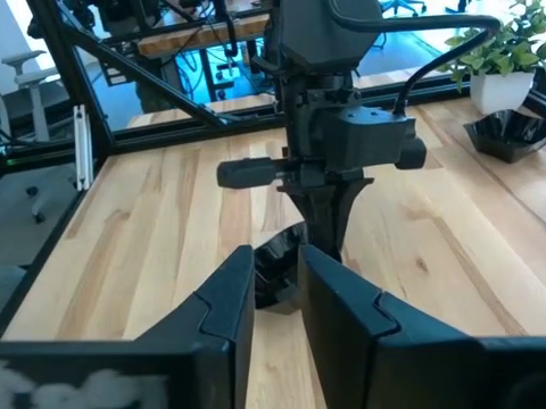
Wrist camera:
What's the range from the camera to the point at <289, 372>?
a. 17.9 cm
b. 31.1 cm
b. 31.1 cm
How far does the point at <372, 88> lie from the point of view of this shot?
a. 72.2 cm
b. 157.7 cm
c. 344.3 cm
a. 72.2 cm
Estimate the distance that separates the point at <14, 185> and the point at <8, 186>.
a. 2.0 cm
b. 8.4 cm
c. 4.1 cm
c. 4.1 cm
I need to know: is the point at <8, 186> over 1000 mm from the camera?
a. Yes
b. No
a. Yes
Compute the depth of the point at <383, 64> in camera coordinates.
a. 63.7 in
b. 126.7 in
b. 126.7 in
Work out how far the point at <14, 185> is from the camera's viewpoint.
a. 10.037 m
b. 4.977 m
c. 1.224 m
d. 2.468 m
d. 2.468 m
